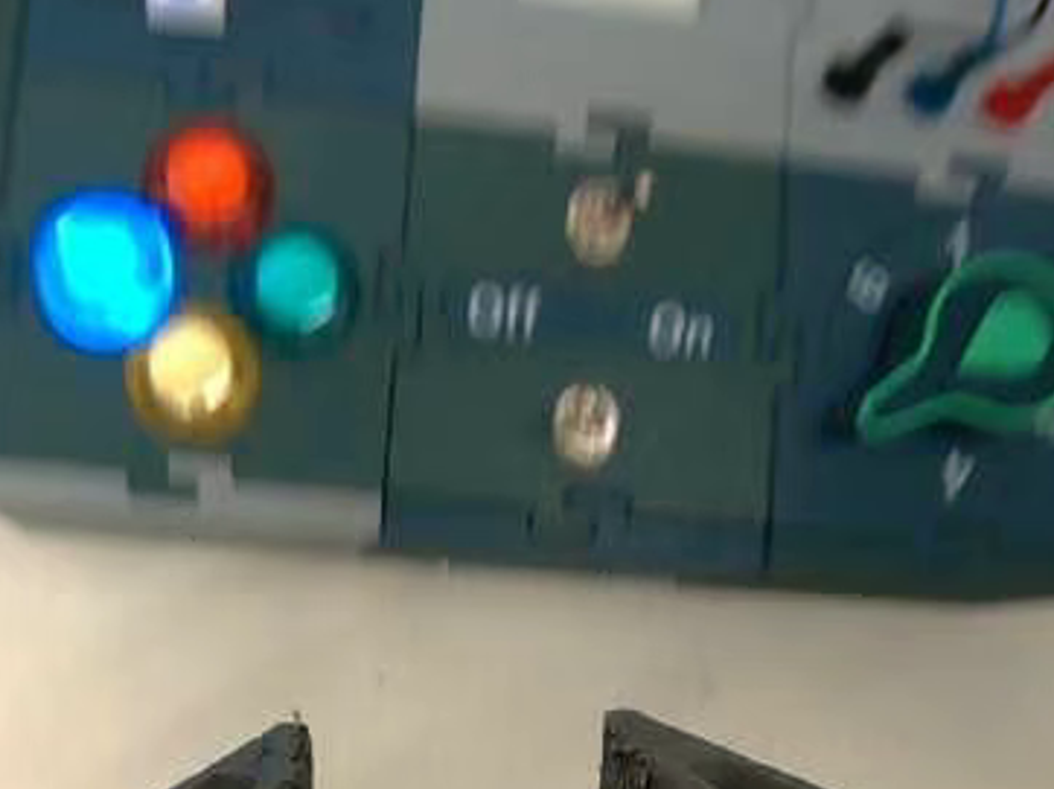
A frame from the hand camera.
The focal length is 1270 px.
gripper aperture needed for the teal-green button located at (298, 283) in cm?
2.4
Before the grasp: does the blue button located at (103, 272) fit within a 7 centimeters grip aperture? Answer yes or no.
Yes.
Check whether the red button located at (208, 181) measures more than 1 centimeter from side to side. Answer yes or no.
Yes.
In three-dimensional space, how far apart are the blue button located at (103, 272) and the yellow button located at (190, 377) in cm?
3.3
